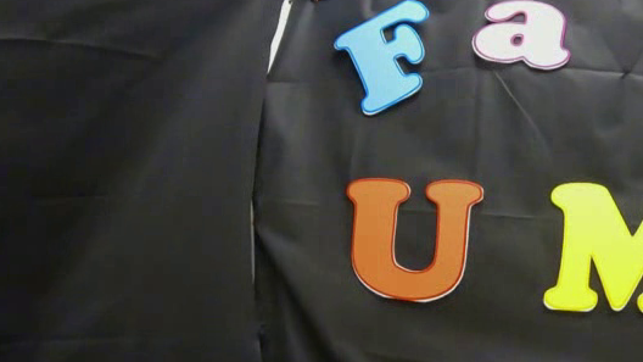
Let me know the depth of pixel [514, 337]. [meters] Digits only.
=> 0.640
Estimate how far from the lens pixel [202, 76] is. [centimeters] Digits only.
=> 91.9
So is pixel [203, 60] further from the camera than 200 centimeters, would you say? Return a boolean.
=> False
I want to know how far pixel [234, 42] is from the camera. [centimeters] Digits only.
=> 97.2
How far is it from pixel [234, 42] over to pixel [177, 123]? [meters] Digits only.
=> 0.289
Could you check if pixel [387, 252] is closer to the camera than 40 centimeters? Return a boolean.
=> False
